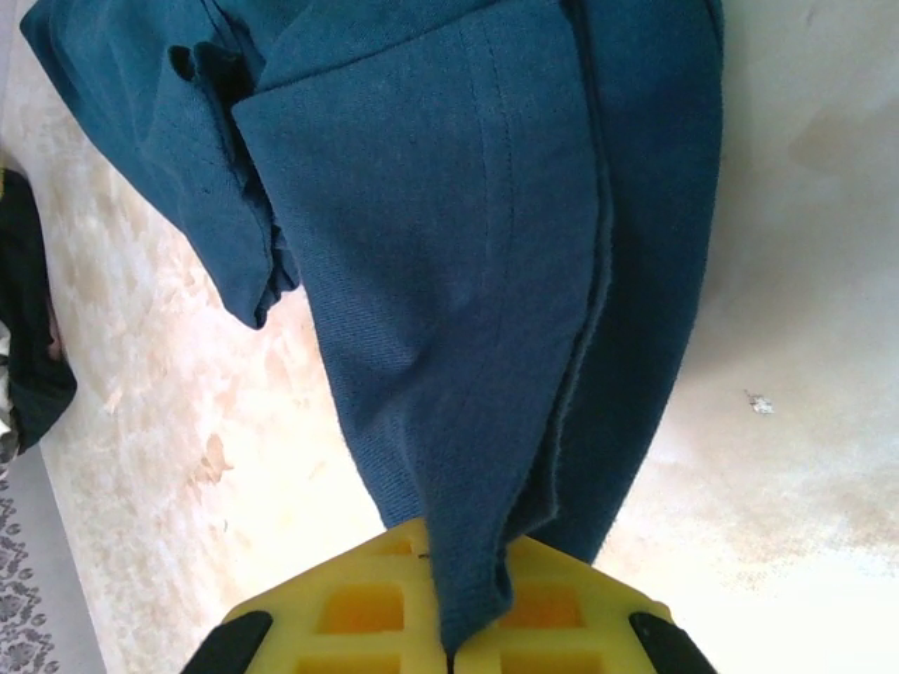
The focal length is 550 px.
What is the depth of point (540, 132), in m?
0.12
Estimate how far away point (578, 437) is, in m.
0.12
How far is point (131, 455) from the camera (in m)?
0.45
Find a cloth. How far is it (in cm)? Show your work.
Location: (42, 379)
Edge pixels: (19, 174), (47, 431)
Size in pixels = √((47 − 19)² + (431 − 174)²) = 259 px
Actual size ≈ 26.3 cm
Depth = focal length × actual size ÷ size in pixels = 550 × 26.3 ÷ 259 = 55.8 cm
